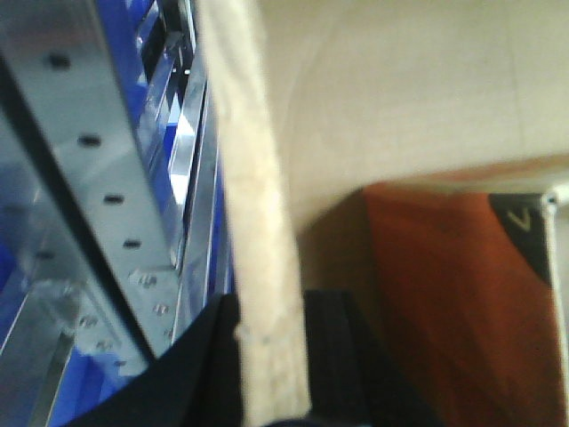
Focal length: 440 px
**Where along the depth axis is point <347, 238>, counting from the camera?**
24.5 centimetres

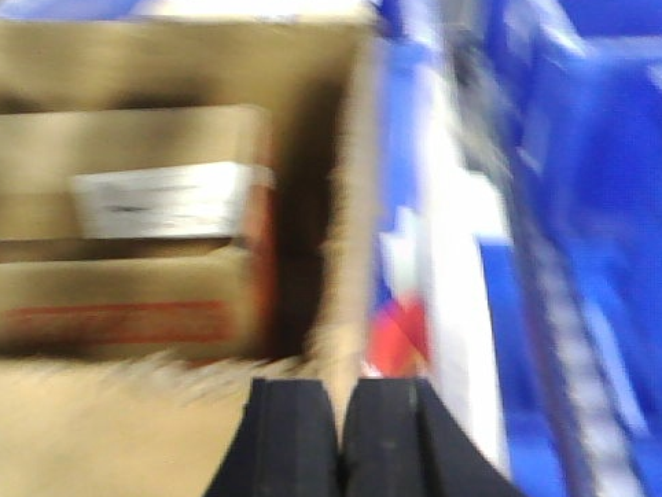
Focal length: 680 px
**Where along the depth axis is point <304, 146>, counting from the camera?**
45.8 centimetres

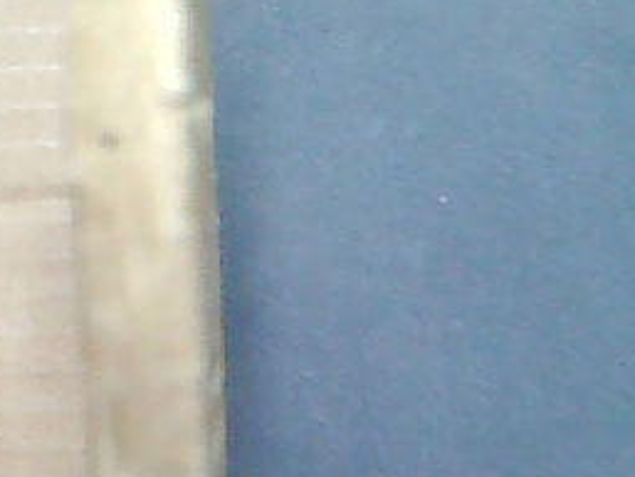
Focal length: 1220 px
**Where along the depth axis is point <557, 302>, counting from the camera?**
56.7 centimetres

